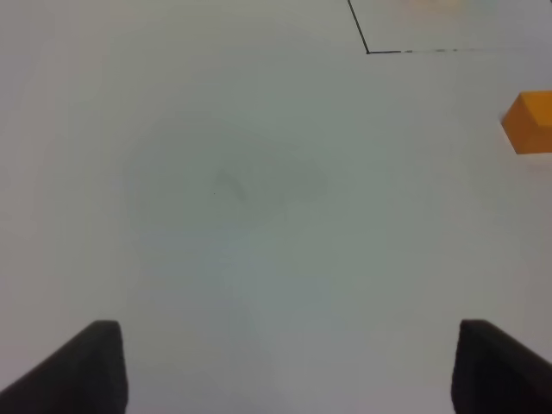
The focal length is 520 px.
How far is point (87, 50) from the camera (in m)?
0.48
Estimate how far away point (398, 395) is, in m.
0.32
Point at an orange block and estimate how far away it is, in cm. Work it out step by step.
Position in the image: (528, 121)
Endpoints: (526, 91), (526, 153)
Apparent size = 153 − 91 = 62 px
Physical size ≈ 5.1 cm
Distance from the camera = focal length × physical size / apparent size = 520 × 5.1 / 62 = 42.8 cm
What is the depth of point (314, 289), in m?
0.35
